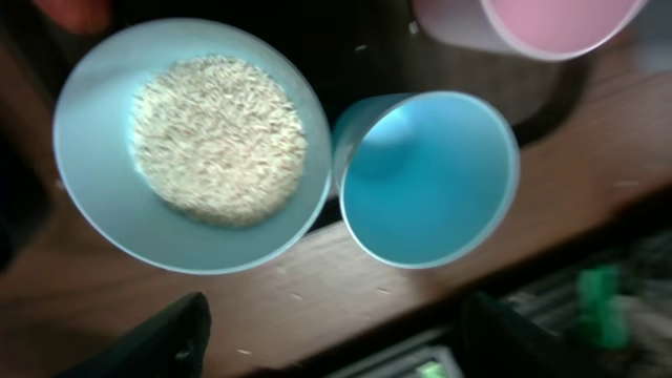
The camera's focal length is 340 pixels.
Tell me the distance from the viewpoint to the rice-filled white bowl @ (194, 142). 0.183 m
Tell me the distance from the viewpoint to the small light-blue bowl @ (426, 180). 0.197 m
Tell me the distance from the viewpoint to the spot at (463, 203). 0.169 m
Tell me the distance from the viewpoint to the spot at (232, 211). 0.200 m
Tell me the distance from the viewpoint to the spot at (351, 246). 0.240 m
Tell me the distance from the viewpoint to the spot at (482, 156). 0.160 m
